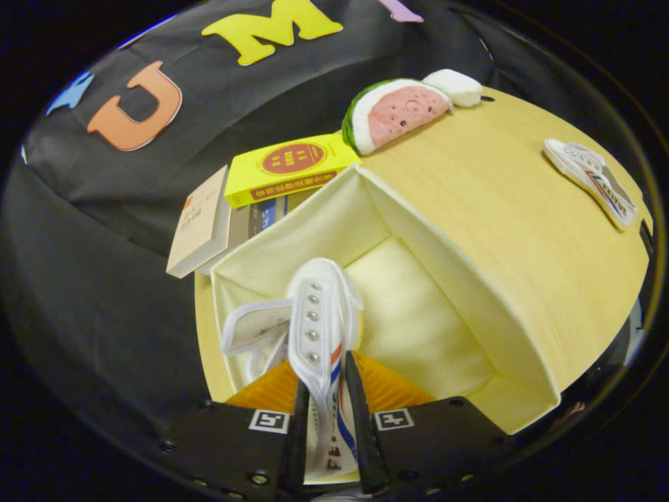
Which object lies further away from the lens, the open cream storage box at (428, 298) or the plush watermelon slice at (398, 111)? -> The plush watermelon slice
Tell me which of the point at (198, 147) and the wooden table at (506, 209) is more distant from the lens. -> The point at (198, 147)
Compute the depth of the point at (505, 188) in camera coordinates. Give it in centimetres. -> About 27.2 centimetres
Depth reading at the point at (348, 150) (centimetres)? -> About 42.5 centimetres
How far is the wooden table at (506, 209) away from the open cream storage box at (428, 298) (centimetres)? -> About 20.0 centimetres
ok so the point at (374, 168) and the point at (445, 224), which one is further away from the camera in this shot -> The point at (374, 168)
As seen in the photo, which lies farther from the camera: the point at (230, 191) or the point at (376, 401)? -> The point at (230, 191)
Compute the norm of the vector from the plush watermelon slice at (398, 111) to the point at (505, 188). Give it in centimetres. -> About 27.0 centimetres
